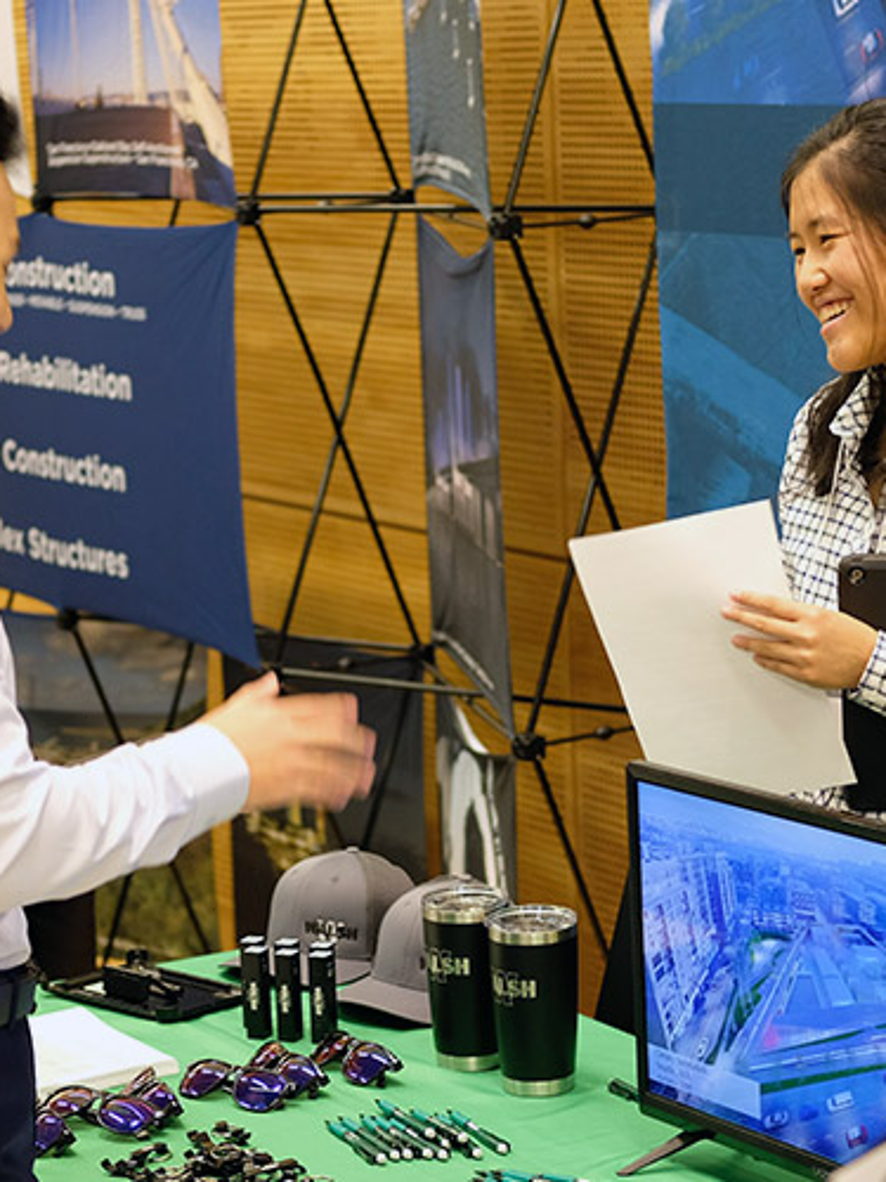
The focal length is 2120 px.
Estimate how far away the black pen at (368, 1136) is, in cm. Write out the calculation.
Opposite edges: (345, 1118), (395, 1161)
True size across the line of sight ≈ 6.8 cm
Size in the image = √((395 - 345)² + (1161 - 1118)²) = 66 px
Distance from the camera = focal length · true size / size in the image = 2120 · 6.8 / 66 = 218.4 cm
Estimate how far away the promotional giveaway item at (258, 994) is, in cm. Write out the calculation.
Opposite edges: (253, 935), (261, 1040)
True size across the line of sight ≈ 12.8 cm
Size in the image = √((261 - 253)² + (1040 - 935)²) = 105 px
Distance from the camera = focal length · true size / size in the image = 2120 · 12.8 / 105 = 258.4 cm
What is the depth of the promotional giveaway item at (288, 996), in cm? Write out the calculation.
Opposite edges: (287, 938), (290, 1042)
True size across the line of sight ≈ 12.5 cm
Size in the image = √((290 - 287)² + (1042 - 938)²) = 104 px
Distance from the camera = focal length · true size / size in the image = 2120 · 12.5 / 104 = 254.8 cm
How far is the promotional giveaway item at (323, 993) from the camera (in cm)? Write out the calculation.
Opposite edges: (320, 940), (324, 1044)
True size across the line of sight ≈ 12.4 cm
Size in the image = √((324 - 320)² + (1044 - 940)²) = 104 px
Distance from the camera = focal length · true size / size in the image = 2120 · 12.4 / 104 = 252.8 cm
